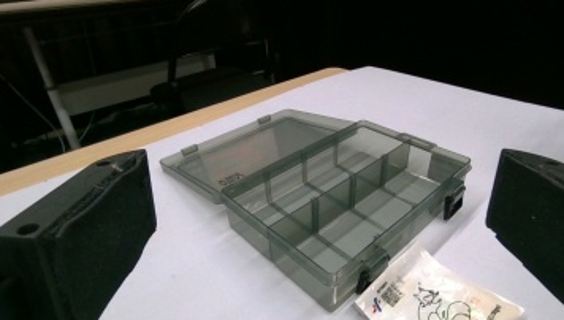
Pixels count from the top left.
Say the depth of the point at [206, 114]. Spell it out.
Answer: Twenty-two inches.
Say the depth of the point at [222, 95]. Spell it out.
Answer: Forty-six inches.
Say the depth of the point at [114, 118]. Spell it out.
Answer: Seventy-nine inches.
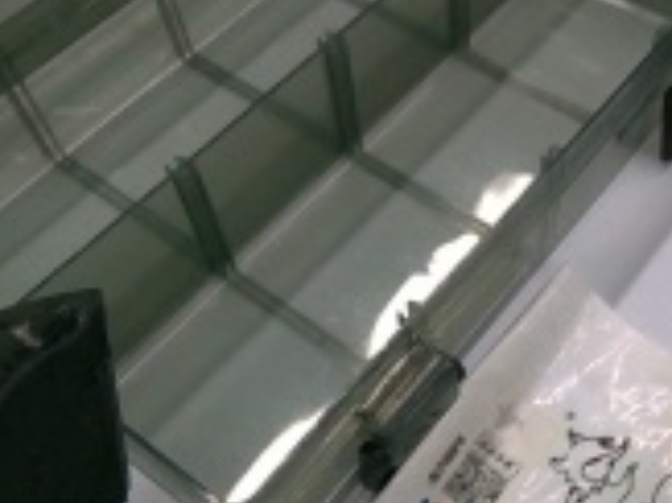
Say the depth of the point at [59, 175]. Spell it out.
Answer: Ten inches.
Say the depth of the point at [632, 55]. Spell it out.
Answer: Ten inches.
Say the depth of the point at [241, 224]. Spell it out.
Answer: Nine inches.
